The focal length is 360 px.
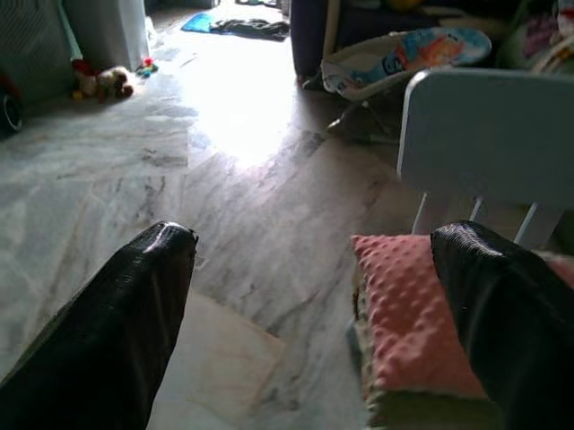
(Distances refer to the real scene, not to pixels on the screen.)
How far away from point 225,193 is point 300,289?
1.492 ft

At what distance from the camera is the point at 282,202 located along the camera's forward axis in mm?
1246

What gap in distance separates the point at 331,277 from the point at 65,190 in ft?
3.046

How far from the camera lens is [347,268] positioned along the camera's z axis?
3.495 ft

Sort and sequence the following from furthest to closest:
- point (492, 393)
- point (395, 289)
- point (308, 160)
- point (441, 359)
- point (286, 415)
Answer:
point (308, 160) → point (286, 415) → point (395, 289) → point (441, 359) → point (492, 393)

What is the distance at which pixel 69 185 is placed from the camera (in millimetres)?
1236

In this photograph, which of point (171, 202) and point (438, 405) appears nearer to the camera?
point (438, 405)

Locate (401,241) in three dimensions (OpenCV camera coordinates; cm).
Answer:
(17.6, 5.0, 58.0)

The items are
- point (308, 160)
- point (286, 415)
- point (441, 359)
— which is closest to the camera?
point (441, 359)

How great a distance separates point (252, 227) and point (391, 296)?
699 mm

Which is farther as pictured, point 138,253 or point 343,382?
point 343,382

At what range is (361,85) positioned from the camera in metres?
1.572

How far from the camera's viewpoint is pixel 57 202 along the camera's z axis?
117.8 centimetres

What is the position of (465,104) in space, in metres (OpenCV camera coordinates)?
(0.248, -0.149, 0.516)

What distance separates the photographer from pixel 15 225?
109.6 cm

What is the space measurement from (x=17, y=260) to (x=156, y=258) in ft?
3.907

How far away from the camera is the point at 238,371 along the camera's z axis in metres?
0.848

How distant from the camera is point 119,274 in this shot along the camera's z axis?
0.229ft

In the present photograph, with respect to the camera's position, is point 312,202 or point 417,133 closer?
point 417,133

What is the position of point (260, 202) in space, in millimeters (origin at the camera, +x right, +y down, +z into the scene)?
(-99, -24, 1236)

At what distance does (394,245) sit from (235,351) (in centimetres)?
50.9

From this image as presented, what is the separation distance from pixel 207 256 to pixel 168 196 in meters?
0.298

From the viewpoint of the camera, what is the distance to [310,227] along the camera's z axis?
1.169 metres
